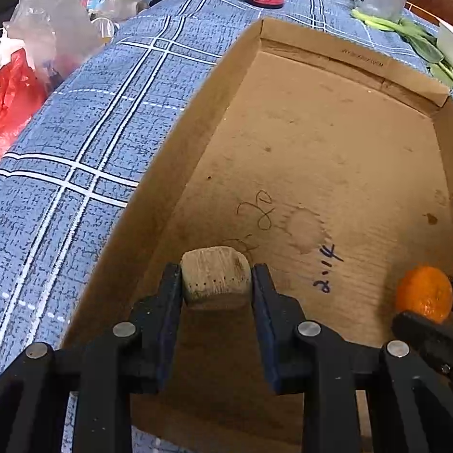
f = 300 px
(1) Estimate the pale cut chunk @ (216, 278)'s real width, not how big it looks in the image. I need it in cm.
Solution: 2.6
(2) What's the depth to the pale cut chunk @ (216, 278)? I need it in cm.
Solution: 10.5
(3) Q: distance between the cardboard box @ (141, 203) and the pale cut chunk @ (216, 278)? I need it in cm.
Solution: 4.8
